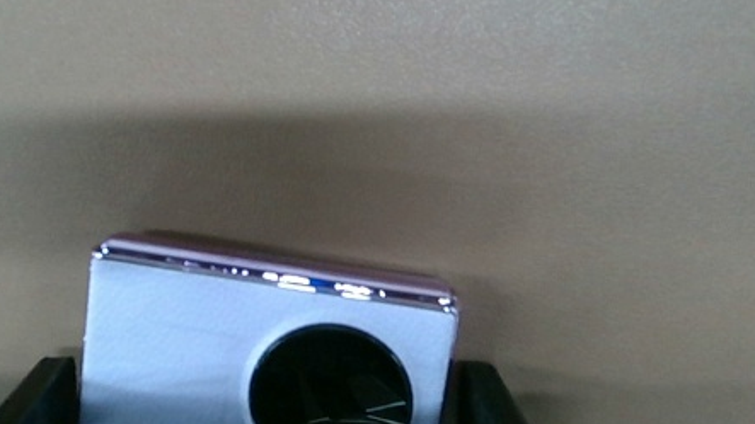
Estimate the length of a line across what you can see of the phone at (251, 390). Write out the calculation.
Real span ~ 6.9 cm
Endpoints: (83, 377), (440, 406)
Span in the image = sqrt((440 - 83)**2 + (406 - 377)**2) = 358 px
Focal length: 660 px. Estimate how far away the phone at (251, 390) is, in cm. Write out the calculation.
Depth = focal length * real span / span in the image = 660 * 6.9 / 358 = 12.7 cm
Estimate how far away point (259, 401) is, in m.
0.124
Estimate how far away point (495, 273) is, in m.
0.135
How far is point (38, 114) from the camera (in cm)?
14.0
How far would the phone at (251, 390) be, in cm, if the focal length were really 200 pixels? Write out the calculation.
Depth = focal length * real span / span in the image = 200 * 6.9 / 358 = 3.9 cm
